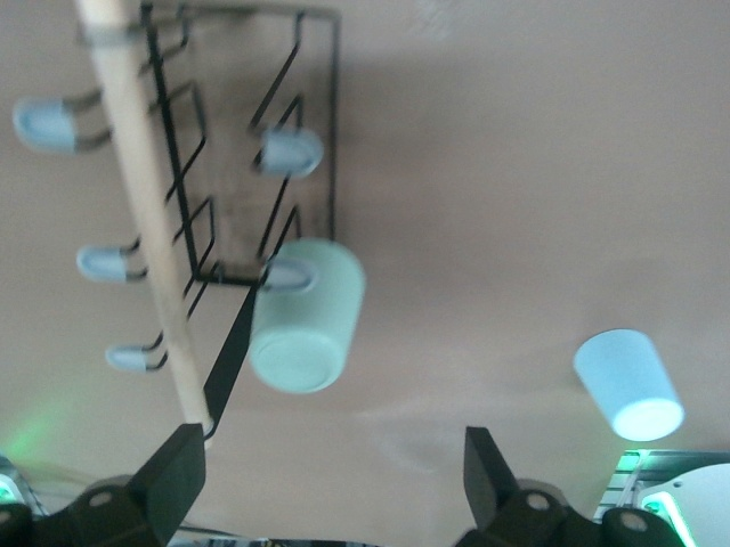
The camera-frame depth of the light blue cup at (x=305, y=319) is 10 in.
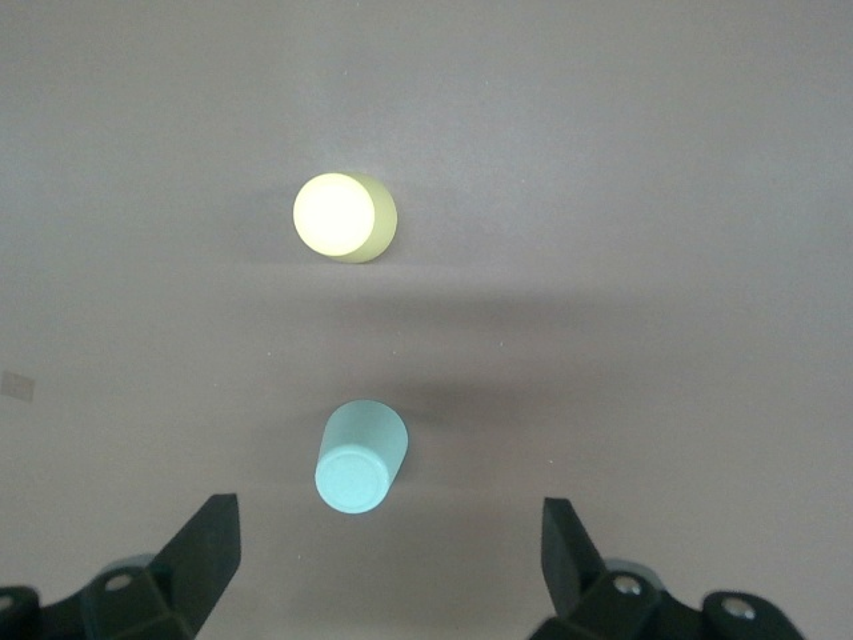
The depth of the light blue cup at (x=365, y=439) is 16 in.
